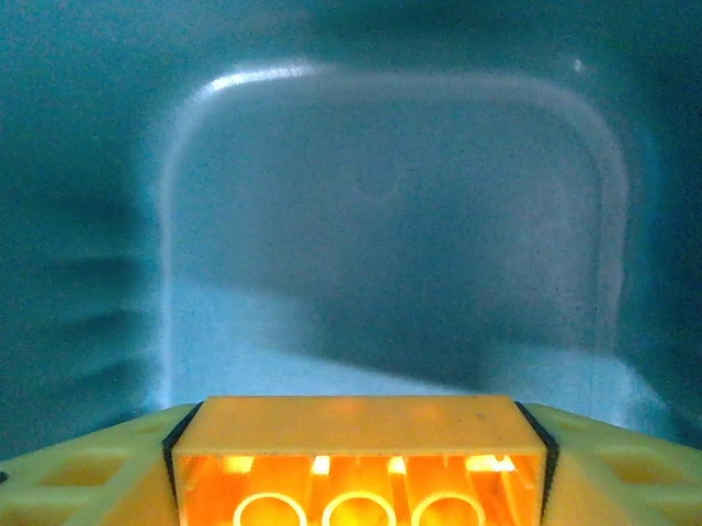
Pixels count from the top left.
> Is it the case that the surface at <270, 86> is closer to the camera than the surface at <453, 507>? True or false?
false
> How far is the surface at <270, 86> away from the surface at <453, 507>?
4 inches
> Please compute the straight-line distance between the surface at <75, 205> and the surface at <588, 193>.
5 inches
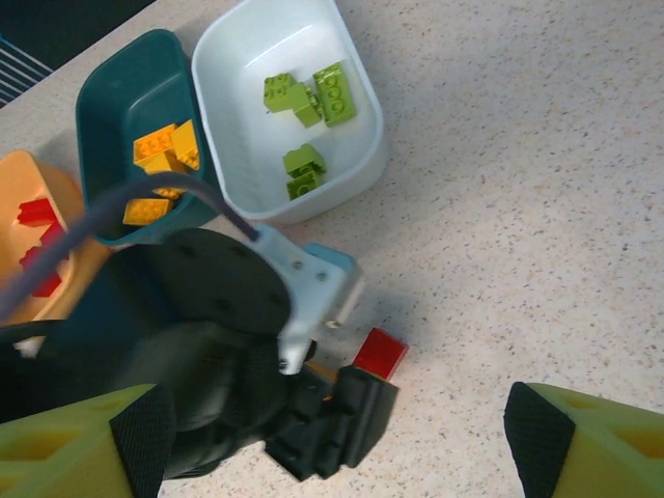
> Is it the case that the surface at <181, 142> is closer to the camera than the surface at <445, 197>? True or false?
false
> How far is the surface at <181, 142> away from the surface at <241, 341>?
15 inches
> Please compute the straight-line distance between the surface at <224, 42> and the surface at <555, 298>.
17 inches
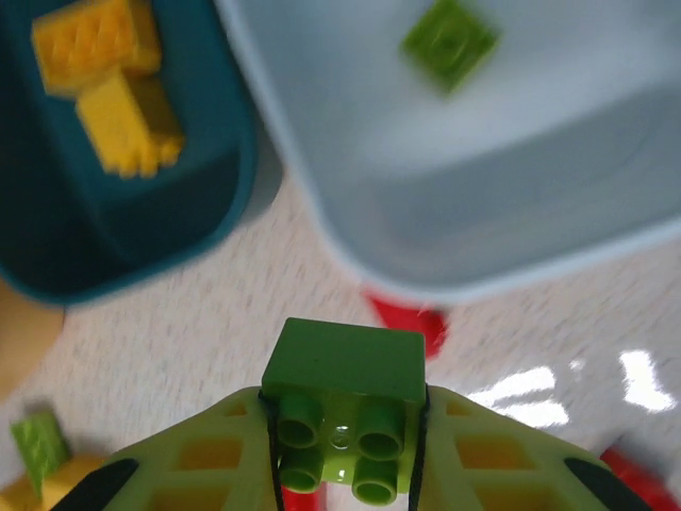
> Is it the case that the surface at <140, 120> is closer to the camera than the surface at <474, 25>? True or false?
false
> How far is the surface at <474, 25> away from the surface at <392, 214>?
4 inches
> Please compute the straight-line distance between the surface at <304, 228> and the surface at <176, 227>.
3 inches
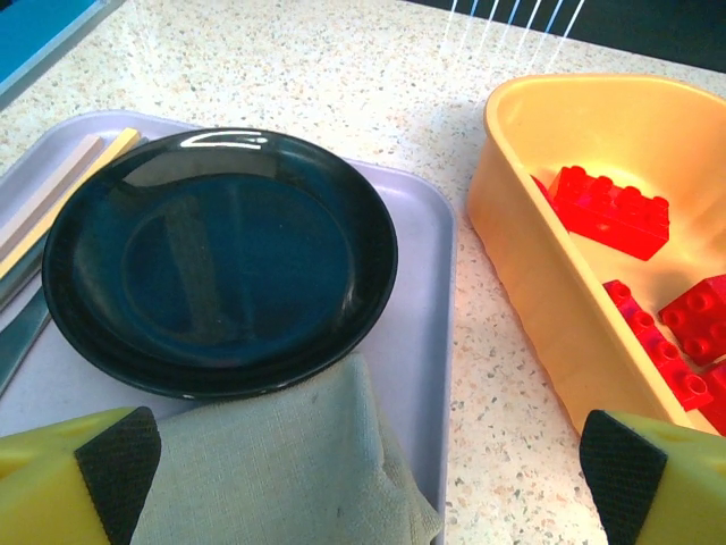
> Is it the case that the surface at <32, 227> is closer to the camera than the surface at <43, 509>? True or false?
false
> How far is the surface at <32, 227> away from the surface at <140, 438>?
7 inches
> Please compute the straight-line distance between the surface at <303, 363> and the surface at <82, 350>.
3 inches
